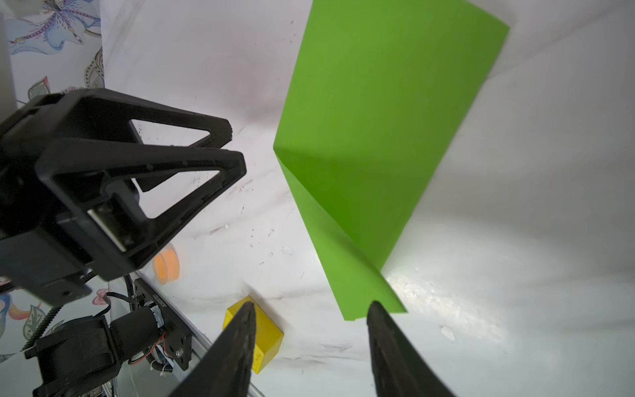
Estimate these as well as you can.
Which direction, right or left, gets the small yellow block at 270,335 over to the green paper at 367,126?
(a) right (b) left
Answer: a
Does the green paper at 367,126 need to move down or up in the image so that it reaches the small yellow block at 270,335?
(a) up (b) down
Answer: b
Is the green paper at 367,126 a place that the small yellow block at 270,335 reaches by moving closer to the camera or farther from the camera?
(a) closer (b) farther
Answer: a
